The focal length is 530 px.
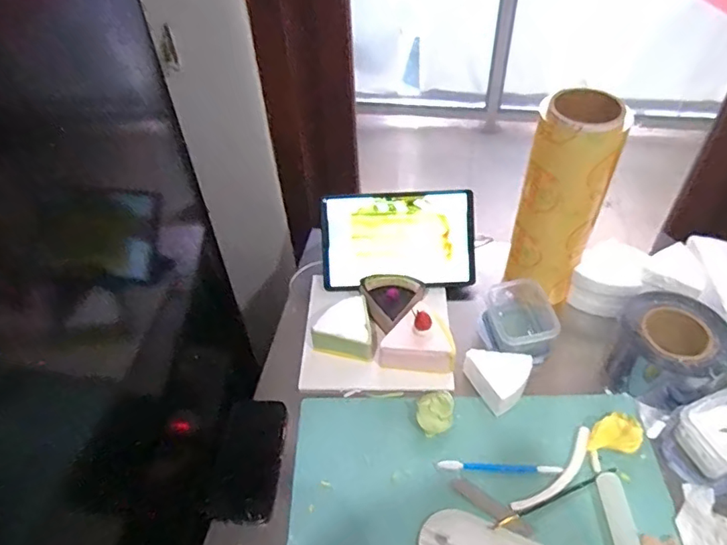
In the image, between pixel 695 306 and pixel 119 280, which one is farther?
pixel 119 280

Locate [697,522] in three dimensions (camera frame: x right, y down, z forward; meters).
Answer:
(0.366, 0.275, 0.586)

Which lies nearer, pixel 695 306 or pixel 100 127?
pixel 695 306

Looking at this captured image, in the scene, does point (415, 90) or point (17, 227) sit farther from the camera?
point (415, 90)

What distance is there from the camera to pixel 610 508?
23.97 inches

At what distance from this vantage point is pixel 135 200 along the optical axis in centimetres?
86.3

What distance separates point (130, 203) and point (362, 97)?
5.842 feet

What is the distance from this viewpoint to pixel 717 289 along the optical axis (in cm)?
73.6

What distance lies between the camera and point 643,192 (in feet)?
7.103

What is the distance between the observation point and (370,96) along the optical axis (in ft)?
8.017

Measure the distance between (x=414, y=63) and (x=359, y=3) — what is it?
1.176ft

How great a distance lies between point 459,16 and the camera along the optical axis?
7.335 feet

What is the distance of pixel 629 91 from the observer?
2.251 m

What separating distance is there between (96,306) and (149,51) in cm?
38.2

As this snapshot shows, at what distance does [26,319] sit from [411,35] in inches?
78.56

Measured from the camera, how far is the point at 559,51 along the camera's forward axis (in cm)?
224.5

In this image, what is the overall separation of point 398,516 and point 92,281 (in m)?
0.574

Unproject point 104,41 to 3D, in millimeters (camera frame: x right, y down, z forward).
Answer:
(-324, -288, 667)

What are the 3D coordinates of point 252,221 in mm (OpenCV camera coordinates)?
(-202, -93, 971)

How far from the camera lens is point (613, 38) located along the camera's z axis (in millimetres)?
2142

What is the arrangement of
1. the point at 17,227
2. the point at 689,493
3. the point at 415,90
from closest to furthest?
the point at 689,493 < the point at 17,227 < the point at 415,90

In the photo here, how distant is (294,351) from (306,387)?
0.059 metres

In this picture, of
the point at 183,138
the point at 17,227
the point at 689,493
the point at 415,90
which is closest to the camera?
the point at 689,493
